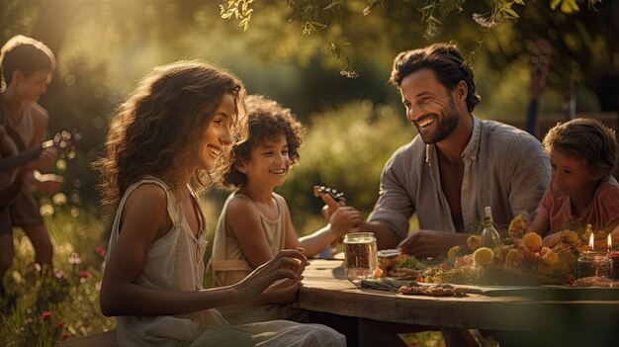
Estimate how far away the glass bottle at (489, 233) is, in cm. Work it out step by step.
Opposite edges: (490, 217), (490, 248)
Real size ~ 12.8 cm
Size in pixels = 248 - 217 = 31 px
Focal length ~ 970 px
Distance = focal length * real size / size in pixels = 970 * 12.8 / 31 = 400.5 cm
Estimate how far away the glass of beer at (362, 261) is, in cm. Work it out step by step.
Opposite edges: (356, 232), (358, 283)
Real size ~ 20.9 cm
Size in pixels = sqrt((358 - 356)**2 + (283 - 232)**2) = 51 px
Distance = focal length * real size / size in pixels = 970 * 20.9 / 51 = 397.5 cm
